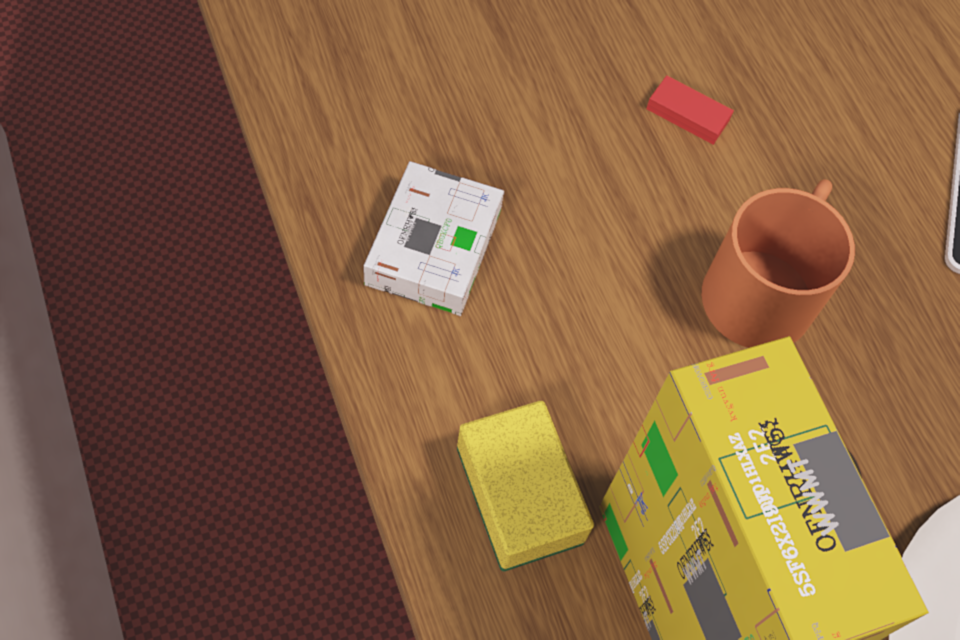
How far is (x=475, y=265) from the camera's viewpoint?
757 mm

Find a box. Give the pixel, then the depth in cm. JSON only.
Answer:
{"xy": [433, 238], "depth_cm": 76.3}

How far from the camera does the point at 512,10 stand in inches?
35.24

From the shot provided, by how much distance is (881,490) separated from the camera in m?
0.732

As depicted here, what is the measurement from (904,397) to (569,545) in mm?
256

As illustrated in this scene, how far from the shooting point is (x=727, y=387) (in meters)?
0.530

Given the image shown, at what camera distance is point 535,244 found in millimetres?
798

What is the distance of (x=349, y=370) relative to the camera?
2.442 feet

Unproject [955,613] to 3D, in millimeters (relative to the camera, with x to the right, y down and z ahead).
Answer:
(289, 178, 694)

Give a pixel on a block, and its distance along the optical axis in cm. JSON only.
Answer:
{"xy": [689, 109], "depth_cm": 84.5}

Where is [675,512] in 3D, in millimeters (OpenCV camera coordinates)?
(99, 97, 578)

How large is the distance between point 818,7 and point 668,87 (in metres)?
0.167

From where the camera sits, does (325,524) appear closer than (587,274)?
No

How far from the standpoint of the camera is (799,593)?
0.488 m

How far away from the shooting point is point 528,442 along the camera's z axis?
688 mm

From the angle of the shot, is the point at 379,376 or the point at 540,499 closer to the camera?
the point at 540,499

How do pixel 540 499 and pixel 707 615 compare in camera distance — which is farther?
pixel 540 499

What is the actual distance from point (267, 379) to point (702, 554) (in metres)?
1.217

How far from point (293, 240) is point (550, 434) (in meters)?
0.231
